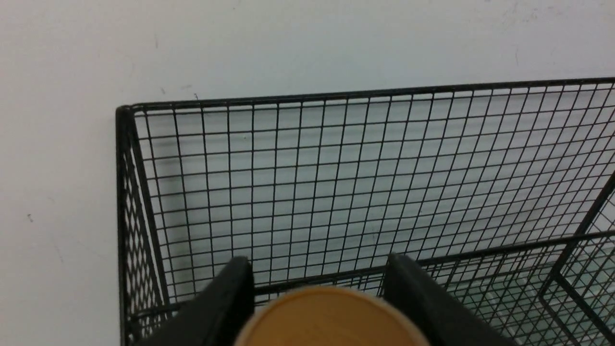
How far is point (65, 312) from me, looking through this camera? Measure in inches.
11.5
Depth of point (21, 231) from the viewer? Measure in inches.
9.6
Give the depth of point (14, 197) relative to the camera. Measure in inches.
9.1
